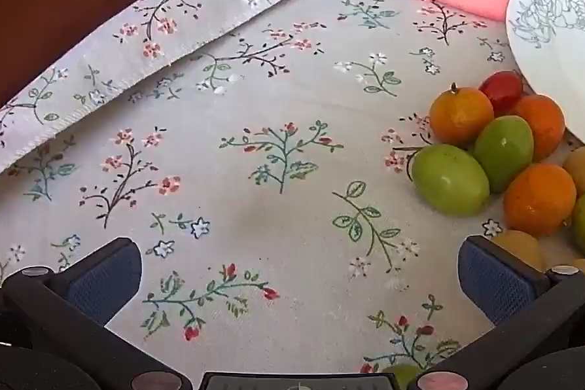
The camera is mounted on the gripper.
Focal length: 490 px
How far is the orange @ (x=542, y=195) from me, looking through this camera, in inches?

7.2 in

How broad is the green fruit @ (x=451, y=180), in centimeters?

3.7 cm

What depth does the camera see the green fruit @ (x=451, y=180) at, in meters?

0.196 m

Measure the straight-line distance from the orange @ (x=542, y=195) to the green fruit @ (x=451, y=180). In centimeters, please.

4.0 cm

